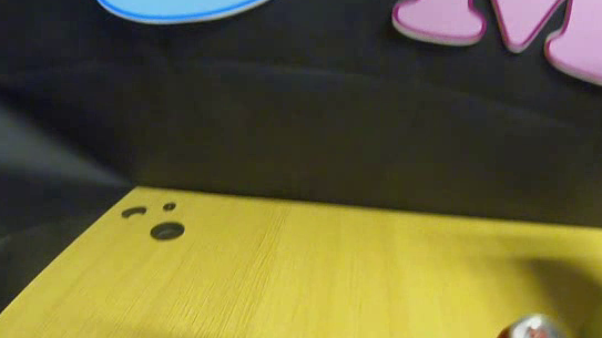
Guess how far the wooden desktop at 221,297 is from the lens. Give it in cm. approximately 39.7 cm
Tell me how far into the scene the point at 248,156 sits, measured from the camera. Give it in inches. approximately 21.6 in
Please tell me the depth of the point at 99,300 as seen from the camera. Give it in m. approximately 0.363 m
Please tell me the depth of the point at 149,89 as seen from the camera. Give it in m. approximately 0.481 m
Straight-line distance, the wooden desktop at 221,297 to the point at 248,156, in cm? approximately 24.9 cm
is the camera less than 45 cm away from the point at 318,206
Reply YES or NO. NO
